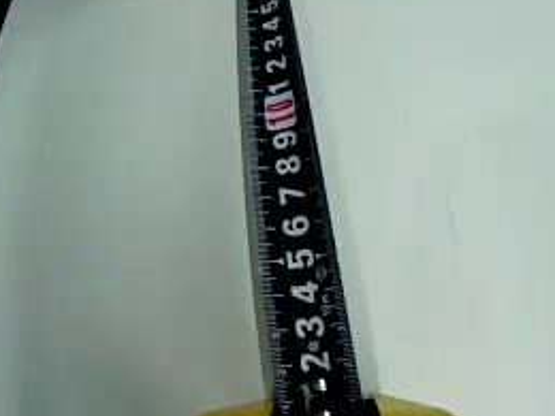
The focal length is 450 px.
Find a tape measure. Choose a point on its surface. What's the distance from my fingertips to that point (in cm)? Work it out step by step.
Where the fingertips would meet: at (323, 396), depth ≈ 12.5 cm
Tape measure: at (299, 289), depth ≈ 12.8 cm
Ahead = object depth - fingertip depth = 12.8 - 12.5 = 0.3 cm
Right of the fingertips ≈ -0.7 cm
Down from the fingertips ≈ -3.3 cm
Distance = sqrt(ahead^2 + right^2 + down^2) = sqrt(0.3^2 + (-0.7)^2 + (-3.3)^2) = 3.4 cm
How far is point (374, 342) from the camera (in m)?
0.129
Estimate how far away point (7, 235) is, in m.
0.148
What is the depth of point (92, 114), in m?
0.164
